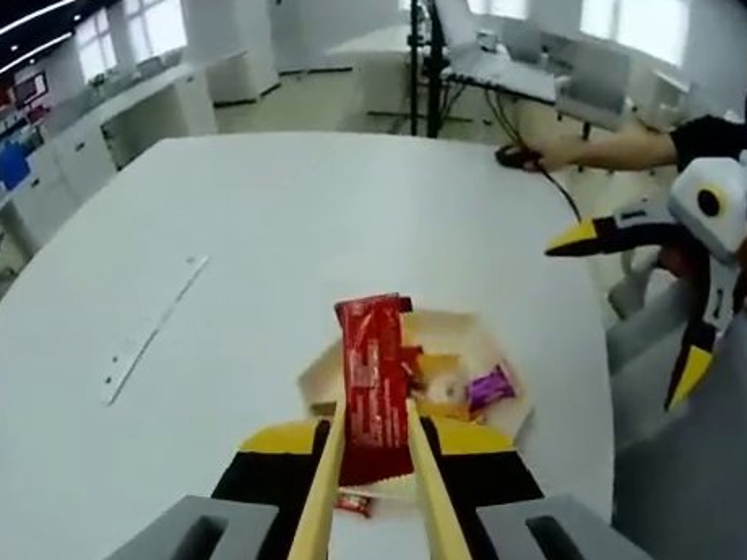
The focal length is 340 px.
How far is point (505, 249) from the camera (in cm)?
47.0
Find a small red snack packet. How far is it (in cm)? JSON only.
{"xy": [375, 453], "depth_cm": 12.4}
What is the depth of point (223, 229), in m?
0.55
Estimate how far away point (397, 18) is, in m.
3.38
